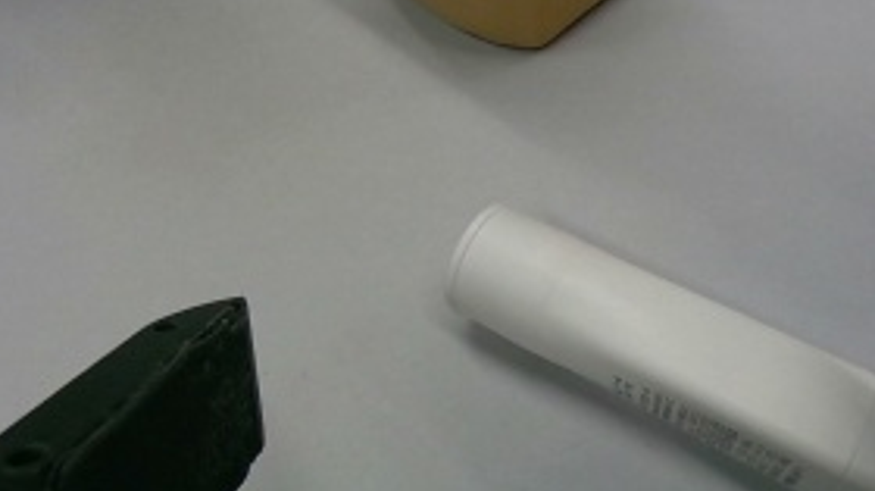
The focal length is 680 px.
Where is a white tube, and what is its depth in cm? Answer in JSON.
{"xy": [798, 414], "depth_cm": 10.6}
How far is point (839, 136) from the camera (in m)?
0.158
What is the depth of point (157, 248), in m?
0.169
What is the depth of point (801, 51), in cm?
17.4
